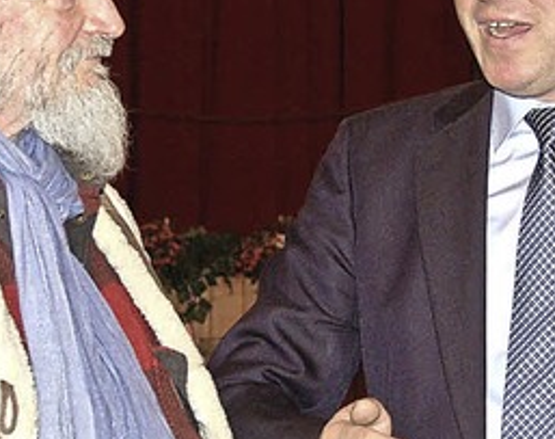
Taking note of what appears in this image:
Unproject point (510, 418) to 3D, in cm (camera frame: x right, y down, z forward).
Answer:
(25, 21, 223)

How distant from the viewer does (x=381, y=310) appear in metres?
2.38

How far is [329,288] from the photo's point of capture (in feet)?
8.06

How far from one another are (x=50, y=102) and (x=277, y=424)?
457mm

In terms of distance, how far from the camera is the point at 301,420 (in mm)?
2362

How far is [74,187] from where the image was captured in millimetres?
2279

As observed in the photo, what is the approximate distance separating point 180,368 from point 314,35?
32.1ft

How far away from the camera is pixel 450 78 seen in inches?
472

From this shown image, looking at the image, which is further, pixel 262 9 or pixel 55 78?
pixel 262 9

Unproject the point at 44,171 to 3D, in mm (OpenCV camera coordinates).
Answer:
(-248, -50, 2226)

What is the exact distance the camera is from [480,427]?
223 cm

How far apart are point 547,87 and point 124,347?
1.83 feet

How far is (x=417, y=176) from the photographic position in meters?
2.41

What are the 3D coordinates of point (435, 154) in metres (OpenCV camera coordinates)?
(0.18, -0.08, 2.42)

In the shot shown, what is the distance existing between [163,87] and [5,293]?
10003 millimetres

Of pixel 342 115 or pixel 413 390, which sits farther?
pixel 342 115

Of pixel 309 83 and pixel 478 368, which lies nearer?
pixel 478 368

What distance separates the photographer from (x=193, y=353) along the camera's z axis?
7.80 ft

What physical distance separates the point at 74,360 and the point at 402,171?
0.53 m

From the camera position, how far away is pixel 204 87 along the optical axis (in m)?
12.1

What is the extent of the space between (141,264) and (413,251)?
321 mm
